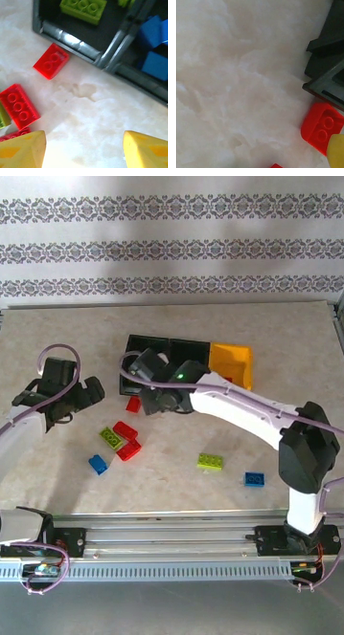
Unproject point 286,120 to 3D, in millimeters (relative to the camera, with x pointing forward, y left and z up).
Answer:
(237, -29, -41)

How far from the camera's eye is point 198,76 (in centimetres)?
19.5

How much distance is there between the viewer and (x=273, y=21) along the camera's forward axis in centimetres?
23.6

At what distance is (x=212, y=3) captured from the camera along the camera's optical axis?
0.673 ft

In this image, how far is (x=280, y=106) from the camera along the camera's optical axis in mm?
234

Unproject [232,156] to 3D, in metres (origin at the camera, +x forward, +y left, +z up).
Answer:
(0.207, 0.028, -0.074)

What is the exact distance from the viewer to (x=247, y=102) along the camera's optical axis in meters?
0.22

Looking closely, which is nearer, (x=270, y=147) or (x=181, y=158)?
(x=181, y=158)

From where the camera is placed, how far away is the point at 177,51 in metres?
0.19

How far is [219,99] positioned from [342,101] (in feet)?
0.42

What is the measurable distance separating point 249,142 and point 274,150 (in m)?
0.03

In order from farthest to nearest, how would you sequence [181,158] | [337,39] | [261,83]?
[261,83] > [337,39] > [181,158]

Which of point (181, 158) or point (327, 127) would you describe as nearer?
point (181, 158)

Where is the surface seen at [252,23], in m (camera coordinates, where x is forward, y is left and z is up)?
(0.225, 0.008, 0.069)

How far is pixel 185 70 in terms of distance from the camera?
0.19m

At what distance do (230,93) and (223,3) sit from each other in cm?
9.8

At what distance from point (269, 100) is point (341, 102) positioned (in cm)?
7.4

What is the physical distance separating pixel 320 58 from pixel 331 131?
0.08 m

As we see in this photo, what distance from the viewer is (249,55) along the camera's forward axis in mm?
221

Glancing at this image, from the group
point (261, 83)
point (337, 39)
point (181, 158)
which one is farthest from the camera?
point (261, 83)

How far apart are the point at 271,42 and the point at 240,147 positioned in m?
0.12

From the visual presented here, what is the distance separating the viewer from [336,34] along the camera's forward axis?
210 millimetres
